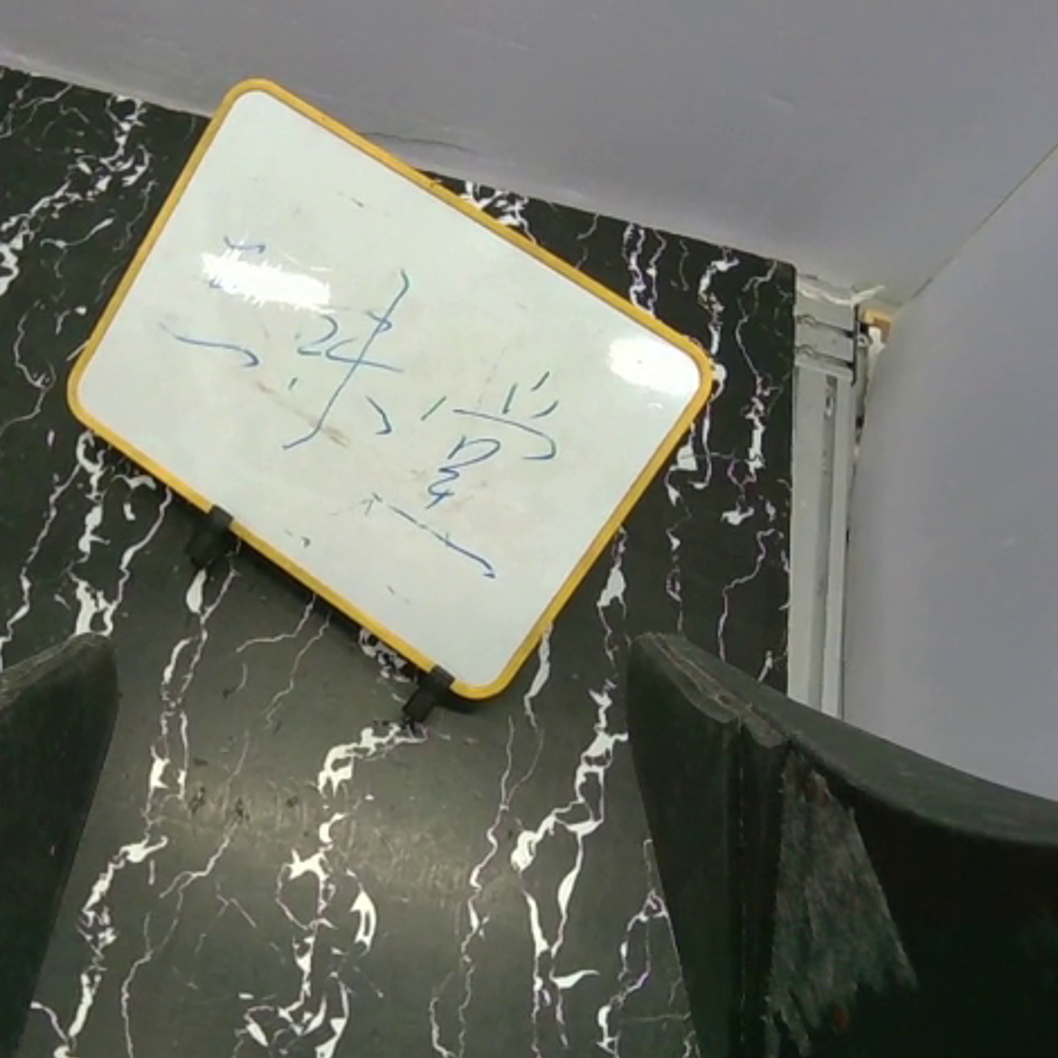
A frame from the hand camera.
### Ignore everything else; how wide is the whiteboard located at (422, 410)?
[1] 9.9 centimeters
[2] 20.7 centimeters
2

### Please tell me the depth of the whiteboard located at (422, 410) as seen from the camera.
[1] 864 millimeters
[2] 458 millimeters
2

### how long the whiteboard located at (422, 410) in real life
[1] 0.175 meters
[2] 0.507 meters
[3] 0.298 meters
3

